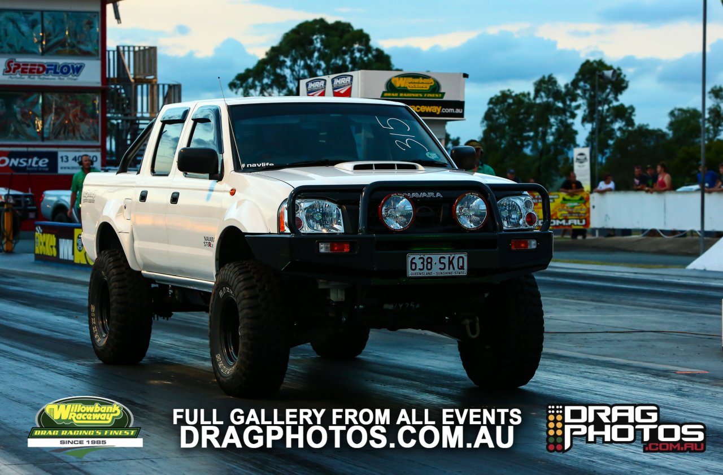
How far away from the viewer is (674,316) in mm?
13477

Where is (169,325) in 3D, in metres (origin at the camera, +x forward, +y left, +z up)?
(12.52, 2.12, -0.97)

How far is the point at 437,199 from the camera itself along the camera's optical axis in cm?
714

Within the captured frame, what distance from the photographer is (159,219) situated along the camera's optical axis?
28.9 ft

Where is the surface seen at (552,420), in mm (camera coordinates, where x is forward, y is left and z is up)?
(6652, -1122, -1074)

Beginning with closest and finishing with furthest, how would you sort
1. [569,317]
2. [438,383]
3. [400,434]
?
[400,434], [438,383], [569,317]

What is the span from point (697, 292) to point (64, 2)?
34.3m

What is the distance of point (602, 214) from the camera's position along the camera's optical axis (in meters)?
31.7

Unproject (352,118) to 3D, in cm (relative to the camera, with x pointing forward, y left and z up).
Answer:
(852, 7, 90)

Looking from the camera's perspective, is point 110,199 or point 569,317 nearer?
point 110,199

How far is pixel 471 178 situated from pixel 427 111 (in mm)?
25899

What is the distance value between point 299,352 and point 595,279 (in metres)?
10.3

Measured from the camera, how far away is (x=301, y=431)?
21.3 ft

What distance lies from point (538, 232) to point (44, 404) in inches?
133

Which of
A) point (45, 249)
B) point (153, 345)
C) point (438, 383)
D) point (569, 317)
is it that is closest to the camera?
point (438, 383)

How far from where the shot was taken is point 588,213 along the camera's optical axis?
32.6 m

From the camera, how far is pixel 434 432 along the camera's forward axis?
6500mm

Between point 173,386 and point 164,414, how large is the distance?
1082 millimetres

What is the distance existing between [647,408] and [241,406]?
2.56 meters

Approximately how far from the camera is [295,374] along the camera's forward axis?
873 cm

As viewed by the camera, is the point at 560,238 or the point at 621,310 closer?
the point at 621,310

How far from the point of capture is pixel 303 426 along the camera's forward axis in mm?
6633

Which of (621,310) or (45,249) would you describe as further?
(45,249)
